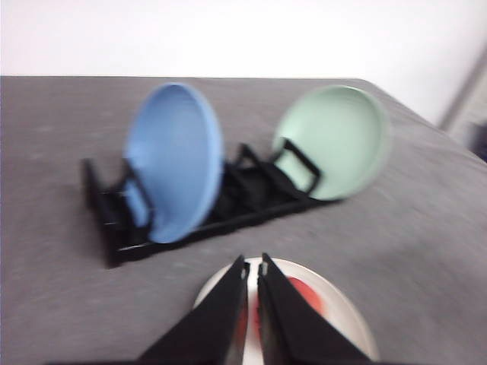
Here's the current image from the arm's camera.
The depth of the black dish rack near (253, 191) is 568 mm.
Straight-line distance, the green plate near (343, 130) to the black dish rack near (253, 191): 191 mm.
